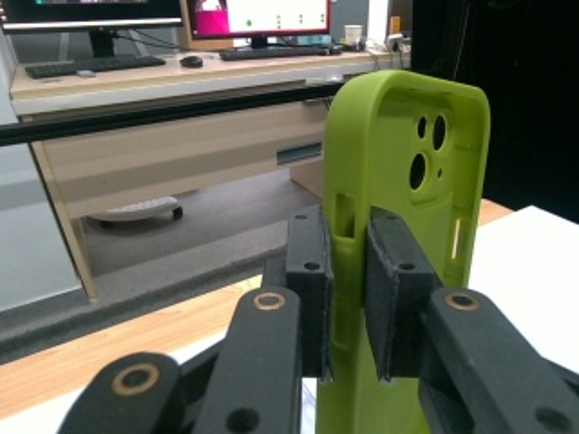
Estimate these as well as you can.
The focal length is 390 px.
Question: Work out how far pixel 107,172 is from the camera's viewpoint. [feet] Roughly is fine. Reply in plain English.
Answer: I'd estimate 4 ft.

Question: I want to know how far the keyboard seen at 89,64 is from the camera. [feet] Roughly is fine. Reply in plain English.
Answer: Around 5 ft.

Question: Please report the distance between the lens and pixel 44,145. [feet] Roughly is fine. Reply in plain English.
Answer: Pixel 44,145 sits about 4 ft away.

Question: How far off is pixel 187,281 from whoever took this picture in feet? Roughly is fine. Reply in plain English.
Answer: Estimated at 5 ft.

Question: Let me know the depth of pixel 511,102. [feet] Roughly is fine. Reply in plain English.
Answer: Looks like 5 ft.

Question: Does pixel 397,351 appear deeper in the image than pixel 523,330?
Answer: No.

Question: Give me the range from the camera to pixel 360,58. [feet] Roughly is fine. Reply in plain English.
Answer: I'd say 5 ft.

